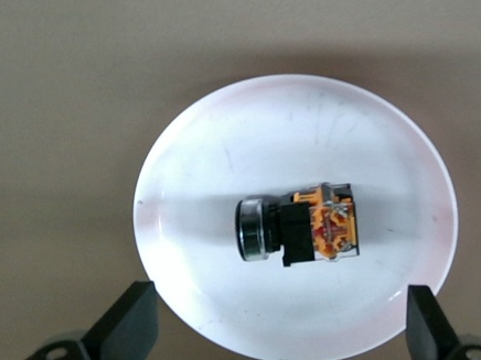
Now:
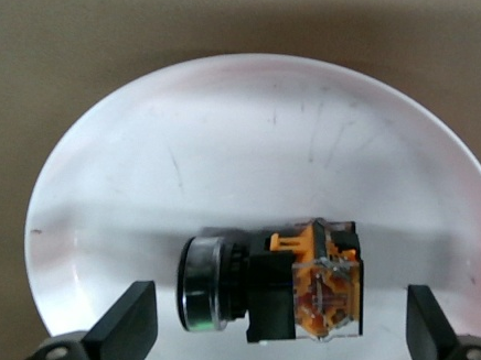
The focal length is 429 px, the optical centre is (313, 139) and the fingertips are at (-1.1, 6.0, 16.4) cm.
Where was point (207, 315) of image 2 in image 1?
[257, 249]
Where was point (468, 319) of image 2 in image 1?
[432, 244]
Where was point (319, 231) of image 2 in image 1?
[325, 189]
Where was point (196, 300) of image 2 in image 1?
[250, 239]
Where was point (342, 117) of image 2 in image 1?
[334, 112]
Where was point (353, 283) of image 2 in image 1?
[349, 217]
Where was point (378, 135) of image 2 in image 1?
[359, 123]
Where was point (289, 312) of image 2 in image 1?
[309, 241]
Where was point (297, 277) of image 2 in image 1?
[313, 216]
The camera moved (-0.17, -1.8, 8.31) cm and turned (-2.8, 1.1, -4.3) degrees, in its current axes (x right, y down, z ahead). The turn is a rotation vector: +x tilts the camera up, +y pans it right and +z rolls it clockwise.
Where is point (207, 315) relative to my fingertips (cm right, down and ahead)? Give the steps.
Same point in image 1: (257, 249)
Lens distortion: small
Without the rotation = (257, 249) rotated by (2.8, -1.1, 4.3) degrees = (242, 222)
Disparity in y = 222 - 315 = -93 px
Pixels from centre = 222 - 139 = 83 px
Depth = (focal length * move down - pixels from centre * move ahead) / disparity = (429 * (-1.8) - 83 * 8.31) / (-93) = (-772.2 - 689.73) / (-93) = -1461.93 / (-93) = 15.7 cm
Right of the camera = (x - centre x) * depth / focal length = (207 - 313) * 15.7 / 429 = -3.9 cm
Down from the camera = (y - centre y) * depth / focal length = (315 - 139) * 15.7 / 429 = 6.4 cm
From the fingertips = (right, down, depth) - fingertips = (-3.9, 6.4, 15.7) - (-1.1, 6.0, 16.4) = (-2.8, 0.4, -0.7) cm
Would the fingertips close on that exact spot? maybe
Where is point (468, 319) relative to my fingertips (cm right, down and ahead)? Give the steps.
Same point in image 1: (432, 244)
Lens distortion: small
Without the rotation = (432, 244) rotated by (2.8, -1.1, 4.3) degrees = (415, 230)
Disparity in y = 230 - 319 = -89 px
Pixels from centre = 230 - 139 = 91 px
Depth = (focal length * move down - pixels from centre * move ahead) / disparity = (429 * (-1.8) - 91 * 8.31) / (-89) = (-772.2 - 756.21) / (-89) = -1528.41 / (-89) = 17.2 cm
Right of the camera = (x - centre x) * depth / focal length = (468 - 313) * 17.2 / 429 = 6.2 cm
Down from the camera = (y - centre y) * depth / focal length = (319 - 139) * 17.2 / 429 = 7.2 cm
From the fingertips = (right, down, depth) - fingertips = (6.2, 7.2, 17.2) - (-1.1, 6.0, 16.4) = (7.3, 1.2, 0.8) cm
Would the fingertips close on that exact spot? no
